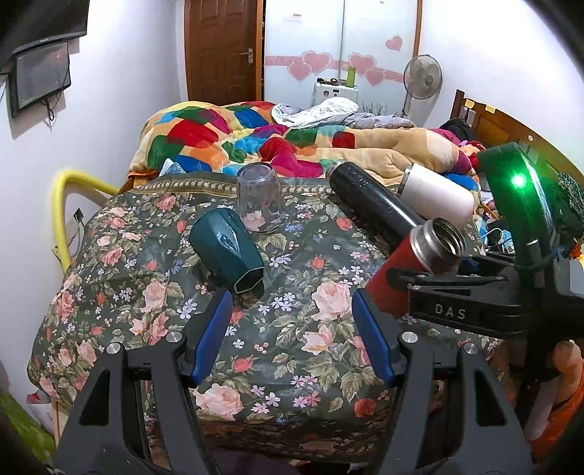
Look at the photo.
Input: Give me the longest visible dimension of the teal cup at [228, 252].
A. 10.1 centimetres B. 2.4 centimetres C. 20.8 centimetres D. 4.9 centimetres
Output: A
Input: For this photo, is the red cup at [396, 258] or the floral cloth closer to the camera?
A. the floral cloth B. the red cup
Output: B
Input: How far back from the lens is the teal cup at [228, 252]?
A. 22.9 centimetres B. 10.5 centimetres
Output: A
